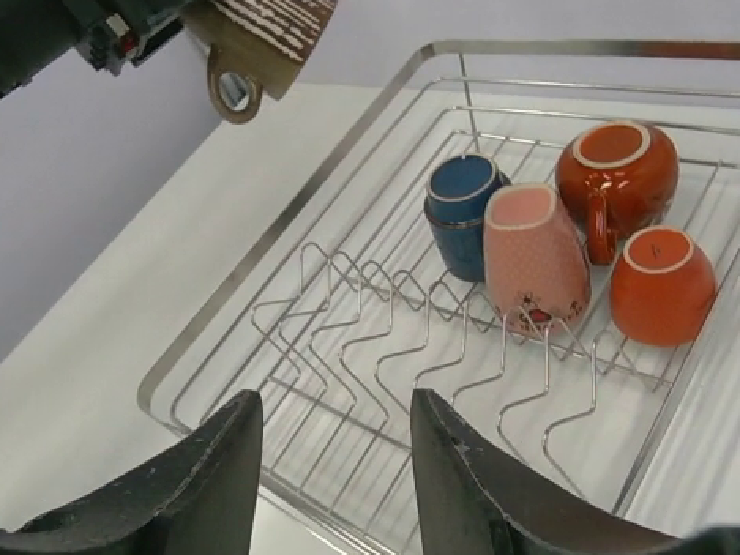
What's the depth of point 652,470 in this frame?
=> Maybe 36.6 cm.
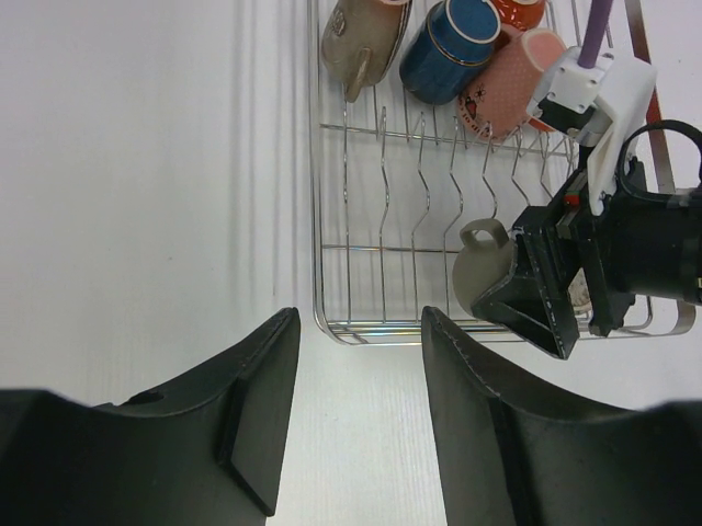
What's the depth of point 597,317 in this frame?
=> Maybe 24.6 cm.
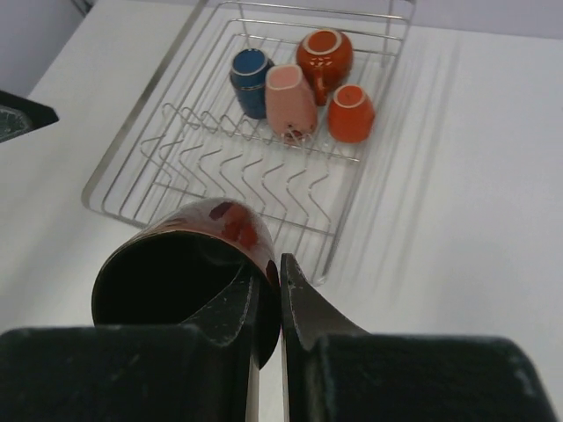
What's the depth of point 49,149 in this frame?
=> Maybe 60.2 cm.
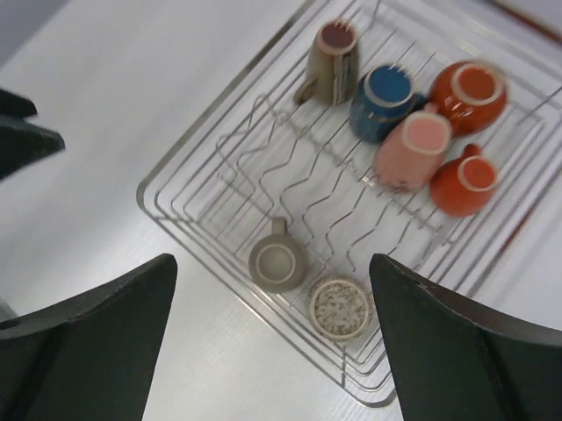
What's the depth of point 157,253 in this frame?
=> Maybe 43.9 cm.
